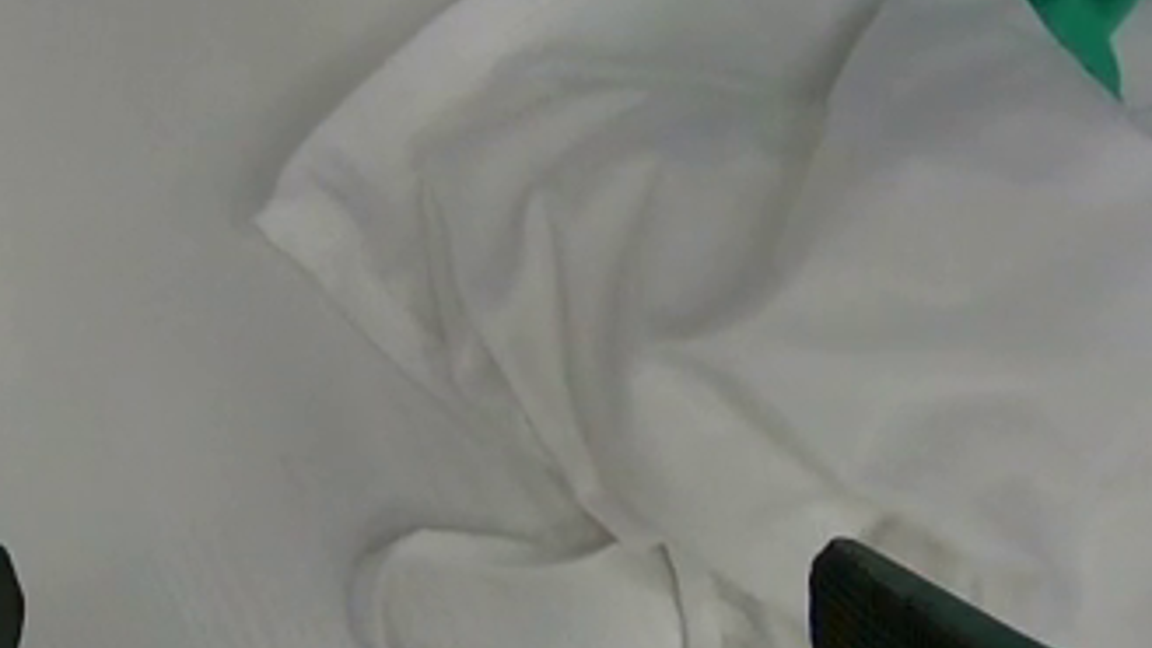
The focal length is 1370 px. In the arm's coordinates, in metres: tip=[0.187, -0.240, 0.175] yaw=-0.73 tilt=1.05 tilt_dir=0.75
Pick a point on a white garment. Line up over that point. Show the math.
White garment: pixel (744, 204)
Where the gripper would land: (297, 608)
Offset right in the image: about 0.083 m
Offset up in the image: about 0.077 m
Image right, in the arm's axes = (cos(yaw), sin(yaw)) = (cos(-0.73), sin(-0.73)) = (0.745, -0.667)
Image up, in the arm's axes = (-sin(yaw), cos(yaw)) = (0.667, 0.745)
Move = offset right * image right + offset up * image up = 0.083 * (0.745, -0.667) + 0.077 * (0.667, 0.745) = (0.113, 0.002) m
New position = tip + move = (0.187, -0.240) + (0.113, 0.002) = (0.300, -0.238) m
Distance to move = sqrt(0.113^2 + 0.002^2) = 0.113 m
Lined up to begin with (within 0.02 m)? 0.113 >= 0.02, so no
